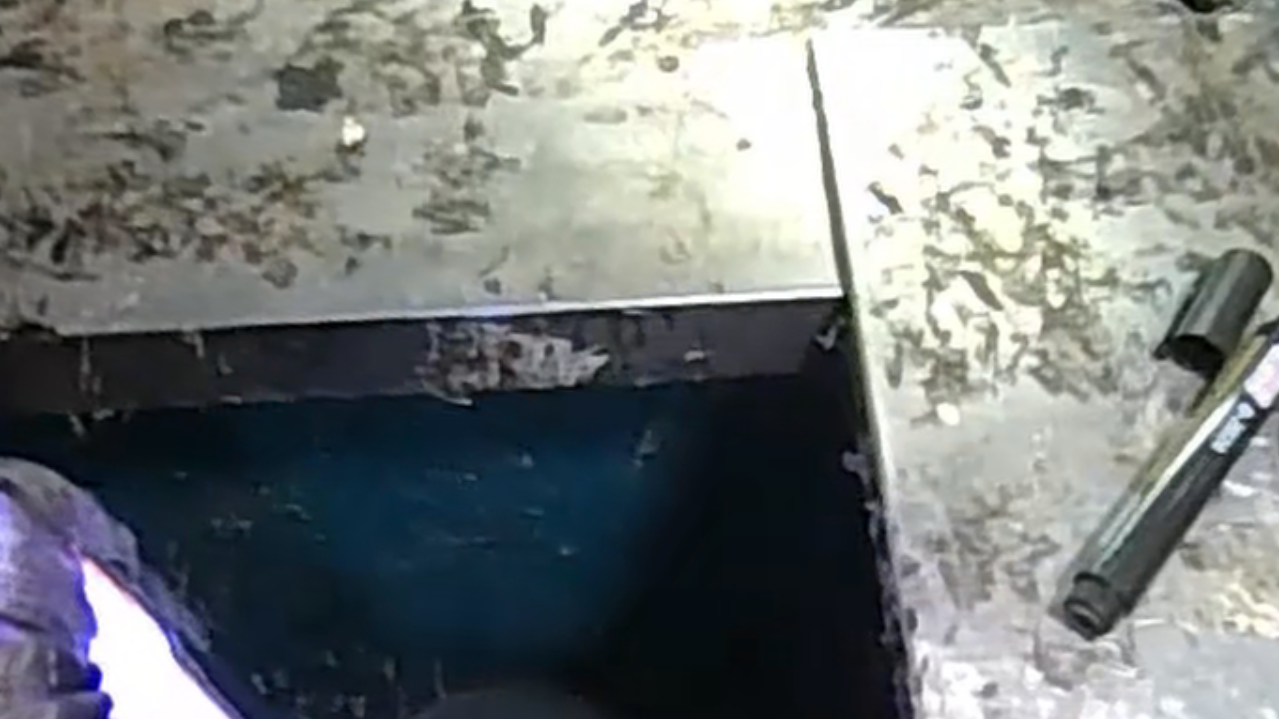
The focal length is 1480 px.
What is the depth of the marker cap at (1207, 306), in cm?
40.6
